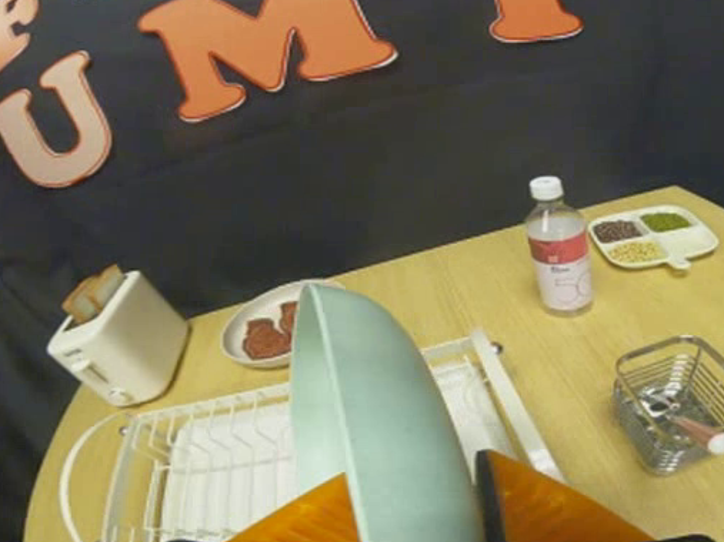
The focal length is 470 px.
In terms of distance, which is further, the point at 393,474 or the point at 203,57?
the point at 203,57

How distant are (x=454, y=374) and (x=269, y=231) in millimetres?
430

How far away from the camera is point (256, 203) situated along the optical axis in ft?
2.350

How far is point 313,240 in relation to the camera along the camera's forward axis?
0.747m

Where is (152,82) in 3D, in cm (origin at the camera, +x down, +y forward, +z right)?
(-32.8, 60.5, -32.5)

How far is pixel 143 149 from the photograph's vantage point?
664 millimetres

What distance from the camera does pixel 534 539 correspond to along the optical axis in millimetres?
79

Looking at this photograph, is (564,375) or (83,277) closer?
(564,375)

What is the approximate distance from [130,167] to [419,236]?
1.608 ft

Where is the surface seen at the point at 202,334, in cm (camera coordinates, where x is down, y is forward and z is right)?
(11.4, 72.8, -26.3)

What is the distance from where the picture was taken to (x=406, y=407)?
10.0cm

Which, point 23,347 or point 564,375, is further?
point 23,347

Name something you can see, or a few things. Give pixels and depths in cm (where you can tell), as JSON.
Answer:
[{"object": "white dish rack", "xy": [186, 471], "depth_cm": 44.0}, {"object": "pale green plate", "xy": [379, 435], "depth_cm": 9.1}, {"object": "small wire basket", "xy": [684, 402]}, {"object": "white toaster", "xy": [120, 337], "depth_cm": 55.2}, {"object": "divided snack tray", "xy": [651, 237], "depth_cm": 50.2}, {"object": "clear bottle", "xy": [559, 247]}]

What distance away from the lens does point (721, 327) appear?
1.155ft

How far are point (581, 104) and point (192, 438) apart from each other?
2.452ft

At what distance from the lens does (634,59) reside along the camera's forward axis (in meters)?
0.565

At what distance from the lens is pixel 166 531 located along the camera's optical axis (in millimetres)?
366

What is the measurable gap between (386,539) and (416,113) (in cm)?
65.0
